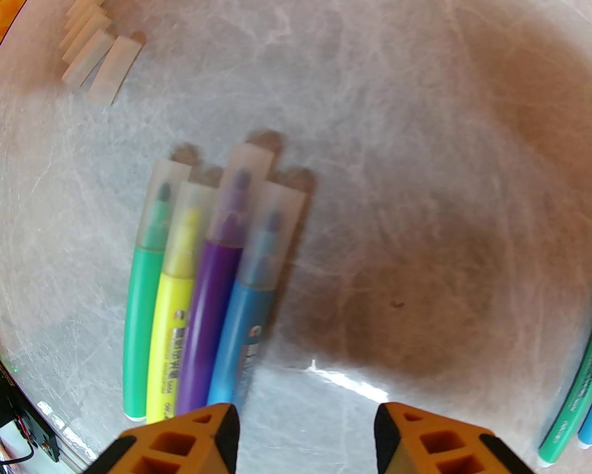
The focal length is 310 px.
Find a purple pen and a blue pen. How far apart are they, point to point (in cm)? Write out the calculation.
Purple pen: at (249, 162), depth ≈ 10.7 cm
Blue pen: at (280, 204), depth ≈ 10.6 cm
Difference in the image plane ≈ 1.9 cm
Depth difference = 10.7 − 10.6 = 0.1 cm
Straight-line distance = √(difference in the image plane² + depth difference²) = √(1.9² + 0.1²) = 1.9 cm
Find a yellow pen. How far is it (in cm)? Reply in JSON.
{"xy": [192, 211], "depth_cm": 10.6}
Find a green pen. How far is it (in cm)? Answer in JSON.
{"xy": [167, 177], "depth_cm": 11.4}
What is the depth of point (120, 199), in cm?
12.5
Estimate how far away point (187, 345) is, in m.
0.11
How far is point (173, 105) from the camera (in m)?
0.11
